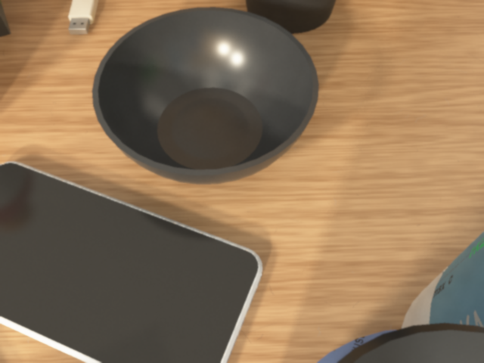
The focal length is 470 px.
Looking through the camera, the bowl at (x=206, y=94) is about 0.288 m away.
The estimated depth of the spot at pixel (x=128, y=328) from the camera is 0.210 m.
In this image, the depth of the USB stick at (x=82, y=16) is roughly 0.321 m.
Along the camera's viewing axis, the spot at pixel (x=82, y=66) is 0.306 m out.
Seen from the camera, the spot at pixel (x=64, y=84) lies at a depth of 0.298 m.
